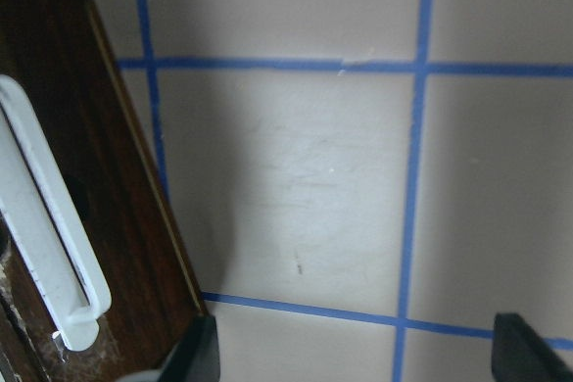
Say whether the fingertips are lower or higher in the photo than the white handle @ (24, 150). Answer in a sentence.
In the photo, the fingertips appear lower than the white handle @ (24, 150).
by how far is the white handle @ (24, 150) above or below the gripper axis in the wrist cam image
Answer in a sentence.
I'd say 5.3 cm up.
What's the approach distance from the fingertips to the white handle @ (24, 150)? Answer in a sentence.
I'd say 11.8 cm.
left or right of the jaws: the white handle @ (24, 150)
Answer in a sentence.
I'm going with left.
